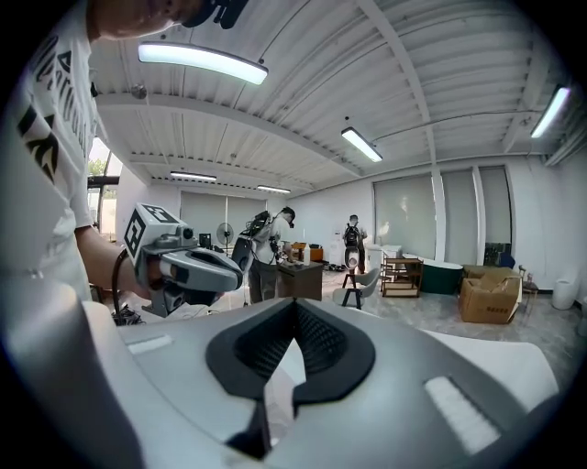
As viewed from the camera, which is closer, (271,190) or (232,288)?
(232,288)

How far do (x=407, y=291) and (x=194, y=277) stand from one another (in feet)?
9.752

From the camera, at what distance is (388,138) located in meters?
2.002

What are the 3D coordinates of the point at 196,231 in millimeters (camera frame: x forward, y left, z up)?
(4093, 3374, -21)

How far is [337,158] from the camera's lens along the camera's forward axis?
9.389 feet

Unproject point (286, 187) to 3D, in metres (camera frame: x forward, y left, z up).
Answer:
(4.765, 0.332, 1.549)

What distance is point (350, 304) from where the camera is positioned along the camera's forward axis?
128.1 centimetres

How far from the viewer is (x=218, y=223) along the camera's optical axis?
14.782 ft

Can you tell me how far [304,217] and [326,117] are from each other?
4.125 m

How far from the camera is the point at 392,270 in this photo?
2319 millimetres

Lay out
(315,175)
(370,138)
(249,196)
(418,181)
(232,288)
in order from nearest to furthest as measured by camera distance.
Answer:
1. (232,288)
2. (370,138)
3. (418,181)
4. (315,175)
5. (249,196)

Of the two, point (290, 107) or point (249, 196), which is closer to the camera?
point (290, 107)

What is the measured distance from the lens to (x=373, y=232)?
11.481ft

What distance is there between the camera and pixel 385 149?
7.801 feet

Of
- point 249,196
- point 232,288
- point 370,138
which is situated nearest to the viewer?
point 232,288

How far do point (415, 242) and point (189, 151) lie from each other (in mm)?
5695

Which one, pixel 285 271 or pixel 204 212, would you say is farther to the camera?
pixel 204 212

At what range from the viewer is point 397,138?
1.944 metres

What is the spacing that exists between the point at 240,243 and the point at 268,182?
3.484m

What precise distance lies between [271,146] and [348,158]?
5.964 ft

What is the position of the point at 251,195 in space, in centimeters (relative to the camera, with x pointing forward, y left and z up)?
(479.8, 160.9, 128.2)

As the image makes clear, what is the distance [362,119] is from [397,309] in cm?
298.1

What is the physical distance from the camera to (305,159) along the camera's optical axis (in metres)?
3.191
